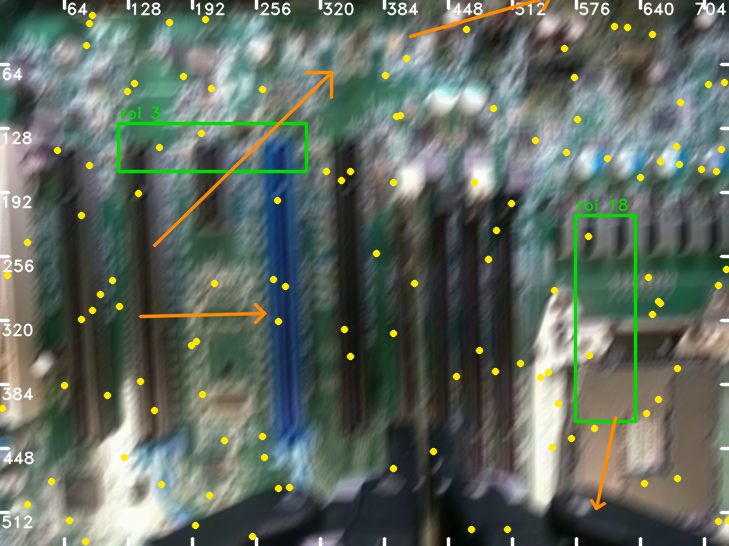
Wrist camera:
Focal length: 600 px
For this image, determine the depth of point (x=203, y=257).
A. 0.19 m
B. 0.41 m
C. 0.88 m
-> A. 0.19 m
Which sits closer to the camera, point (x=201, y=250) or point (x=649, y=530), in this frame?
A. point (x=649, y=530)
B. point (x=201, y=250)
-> A. point (x=649, y=530)
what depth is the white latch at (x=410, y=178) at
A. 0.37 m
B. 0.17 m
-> B. 0.17 m
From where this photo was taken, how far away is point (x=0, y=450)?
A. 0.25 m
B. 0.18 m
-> B. 0.18 m
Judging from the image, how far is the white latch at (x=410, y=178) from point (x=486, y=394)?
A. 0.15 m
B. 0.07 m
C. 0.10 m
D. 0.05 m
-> B. 0.07 m
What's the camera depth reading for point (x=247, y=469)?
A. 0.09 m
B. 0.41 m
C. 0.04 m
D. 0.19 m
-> D. 0.19 m
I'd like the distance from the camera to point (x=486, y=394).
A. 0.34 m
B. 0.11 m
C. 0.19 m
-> C. 0.19 m
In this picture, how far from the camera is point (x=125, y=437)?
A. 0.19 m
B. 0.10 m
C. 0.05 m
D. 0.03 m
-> A. 0.19 m
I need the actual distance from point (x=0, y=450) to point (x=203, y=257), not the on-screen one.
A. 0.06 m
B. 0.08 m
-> B. 0.08 m
